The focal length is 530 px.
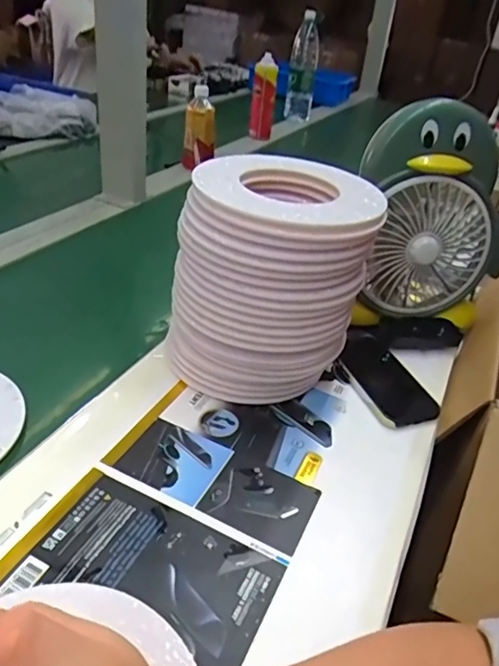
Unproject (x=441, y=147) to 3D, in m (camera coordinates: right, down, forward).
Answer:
(0.241, -0.233, 0.663)

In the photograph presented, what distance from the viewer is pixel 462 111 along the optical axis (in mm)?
620

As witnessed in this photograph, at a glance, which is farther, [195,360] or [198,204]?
[195,360]

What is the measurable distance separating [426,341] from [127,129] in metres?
0.681

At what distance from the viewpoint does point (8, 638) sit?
0.573 ft

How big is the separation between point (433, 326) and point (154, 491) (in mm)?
459

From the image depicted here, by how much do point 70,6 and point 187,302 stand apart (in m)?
1.827

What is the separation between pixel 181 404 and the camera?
0.573 metres

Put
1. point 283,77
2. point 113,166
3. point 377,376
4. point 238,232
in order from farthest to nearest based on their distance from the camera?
point 283,77 → point 113,166 → point 377,376 → point 238,232

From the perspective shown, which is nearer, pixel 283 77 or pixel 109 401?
pixel 109 401

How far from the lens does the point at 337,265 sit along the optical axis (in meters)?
0.482

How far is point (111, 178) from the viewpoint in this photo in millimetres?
1060

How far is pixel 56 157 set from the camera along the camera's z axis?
1362 millimetres

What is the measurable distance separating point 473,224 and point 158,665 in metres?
0.623

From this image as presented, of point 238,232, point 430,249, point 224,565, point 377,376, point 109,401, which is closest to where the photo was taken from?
point 224,565

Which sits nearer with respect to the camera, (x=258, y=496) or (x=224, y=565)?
(x=224, y=565)

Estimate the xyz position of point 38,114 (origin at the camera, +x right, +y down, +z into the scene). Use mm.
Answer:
(-531, -549, 1330)

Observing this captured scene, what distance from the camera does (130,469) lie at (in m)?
0.493

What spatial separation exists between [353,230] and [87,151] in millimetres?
1176

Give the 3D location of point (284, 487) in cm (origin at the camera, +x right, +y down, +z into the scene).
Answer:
(3.3, 14.5, 49.9)

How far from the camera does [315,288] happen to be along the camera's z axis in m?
0.489

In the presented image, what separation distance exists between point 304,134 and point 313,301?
1.755 metres

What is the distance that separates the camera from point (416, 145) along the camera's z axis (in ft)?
2.142
